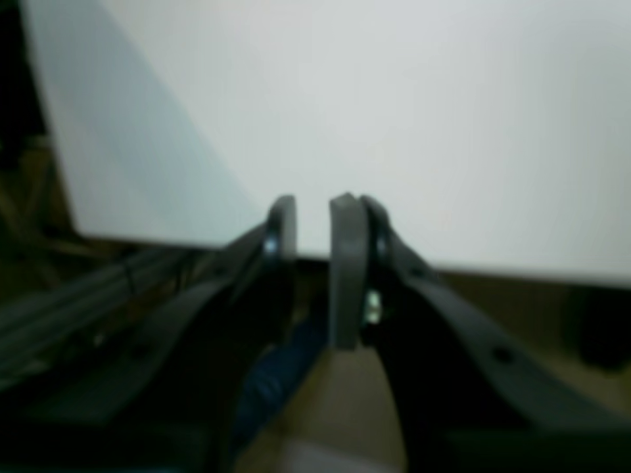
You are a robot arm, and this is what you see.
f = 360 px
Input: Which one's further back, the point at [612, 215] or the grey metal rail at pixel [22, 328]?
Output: grey metal rail at pixel [22, 328]
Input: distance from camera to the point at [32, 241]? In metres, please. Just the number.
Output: 1.408
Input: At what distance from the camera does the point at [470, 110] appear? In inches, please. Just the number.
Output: 5.8
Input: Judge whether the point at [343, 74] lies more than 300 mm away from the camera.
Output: no
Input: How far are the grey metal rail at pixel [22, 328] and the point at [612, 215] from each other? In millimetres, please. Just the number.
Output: 590
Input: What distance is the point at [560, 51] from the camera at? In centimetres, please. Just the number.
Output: 13.0
